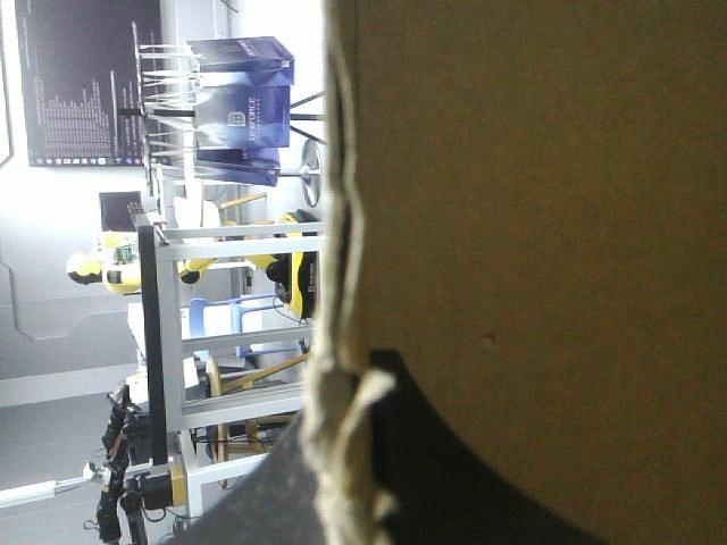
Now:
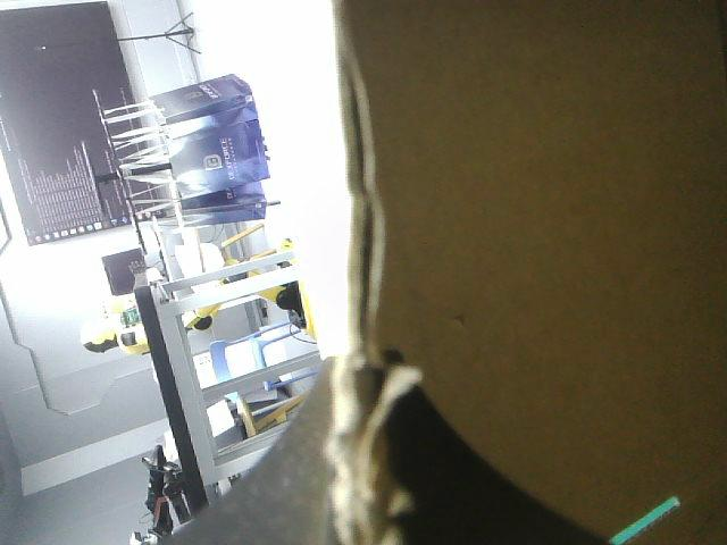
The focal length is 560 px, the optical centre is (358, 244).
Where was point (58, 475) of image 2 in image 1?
[16, 396]
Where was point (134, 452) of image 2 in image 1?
[96, 389]
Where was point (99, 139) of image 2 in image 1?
[126, 73]
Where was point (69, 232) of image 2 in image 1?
[72, 161]
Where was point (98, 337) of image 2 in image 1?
[84, 269]
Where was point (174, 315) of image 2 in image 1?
[171, 259]
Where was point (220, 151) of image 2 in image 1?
[246, 110]
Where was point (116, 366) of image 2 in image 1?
[91, 302]
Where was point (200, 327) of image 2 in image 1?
[187, 280]
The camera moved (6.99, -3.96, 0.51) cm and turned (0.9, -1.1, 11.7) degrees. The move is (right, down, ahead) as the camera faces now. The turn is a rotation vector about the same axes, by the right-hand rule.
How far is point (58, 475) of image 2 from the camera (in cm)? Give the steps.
Same point in image 1: (16, 396)
Lens distortion: small
Without the rotation = (16, 396) rotated by (-0.9, 1.1, -11.7) degrees = (67, 469)
Disparity in x = 67 - 58 = 9 px, too small to triangulate
Depth ≈ 518.1 cm
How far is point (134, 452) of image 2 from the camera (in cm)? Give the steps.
Same point in image 1: (96, 389)
Lens distortion: small
Without the rotation = (96, 389) rotated by (-0.9, 1.1, -11.7) degrees = (143, 446)
Disparity in x = 143 - 134 = 9 px, too small to triangulate
Depth ≈ 542.8 cm
